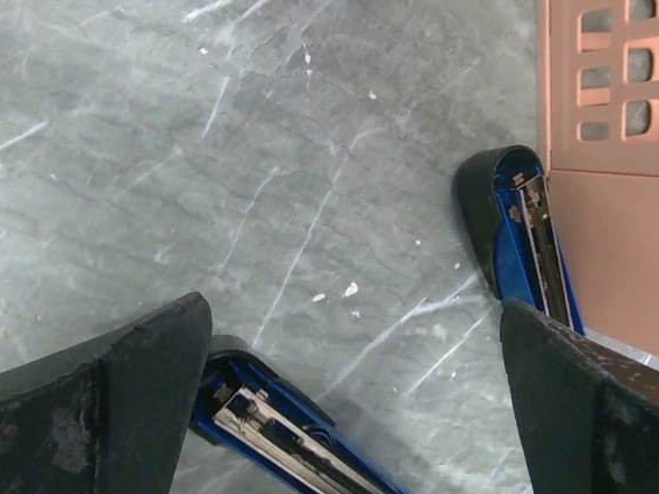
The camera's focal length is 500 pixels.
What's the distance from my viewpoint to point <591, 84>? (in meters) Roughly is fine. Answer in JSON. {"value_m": 0.19}
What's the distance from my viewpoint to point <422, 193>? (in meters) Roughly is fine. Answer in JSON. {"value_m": 0.19}
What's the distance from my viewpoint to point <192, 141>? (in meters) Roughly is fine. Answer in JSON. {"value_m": 0.16}
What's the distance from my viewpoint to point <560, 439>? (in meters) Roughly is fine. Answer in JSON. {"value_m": 0.10}
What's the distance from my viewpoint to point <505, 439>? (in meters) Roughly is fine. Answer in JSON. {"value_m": 0.24}
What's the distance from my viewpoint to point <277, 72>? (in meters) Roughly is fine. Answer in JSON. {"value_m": 0.16}
